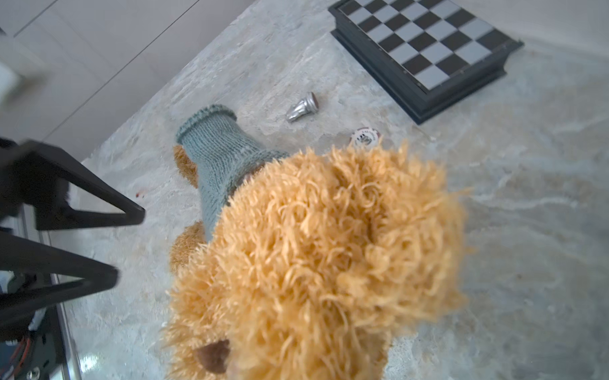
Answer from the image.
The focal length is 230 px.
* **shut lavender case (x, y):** no shut lavender case in this image
* **depth reading for the round token:** 322mm
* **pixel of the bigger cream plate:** not in view
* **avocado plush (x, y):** not visible
